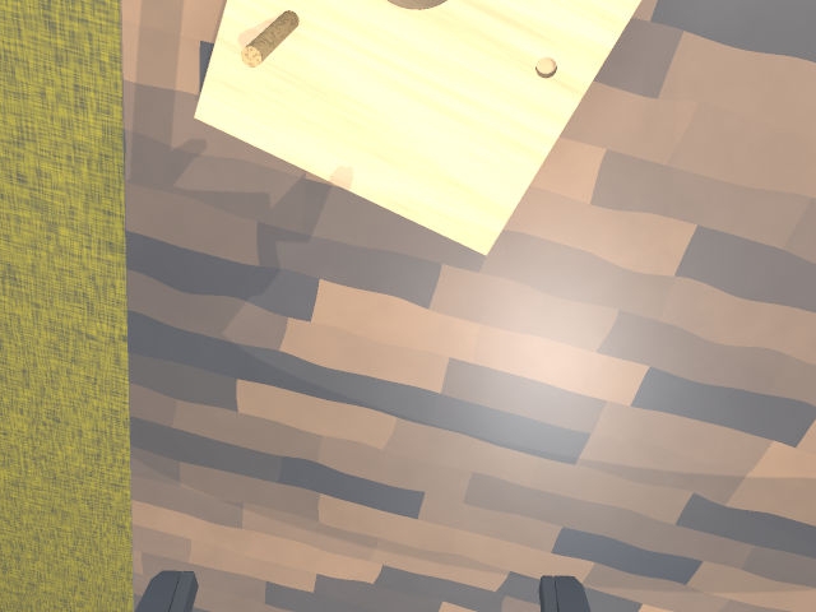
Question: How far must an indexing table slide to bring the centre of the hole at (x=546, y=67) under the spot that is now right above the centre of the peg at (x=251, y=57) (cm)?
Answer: 12.3

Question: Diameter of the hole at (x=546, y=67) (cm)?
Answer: 1.0

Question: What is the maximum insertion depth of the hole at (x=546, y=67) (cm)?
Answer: 0.7

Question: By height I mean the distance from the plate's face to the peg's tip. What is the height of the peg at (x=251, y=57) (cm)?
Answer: 5.7

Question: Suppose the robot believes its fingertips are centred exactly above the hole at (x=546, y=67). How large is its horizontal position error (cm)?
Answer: 2.8

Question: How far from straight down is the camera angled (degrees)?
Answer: 36

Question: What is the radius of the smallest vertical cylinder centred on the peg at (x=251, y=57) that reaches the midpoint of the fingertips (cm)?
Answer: 9.6

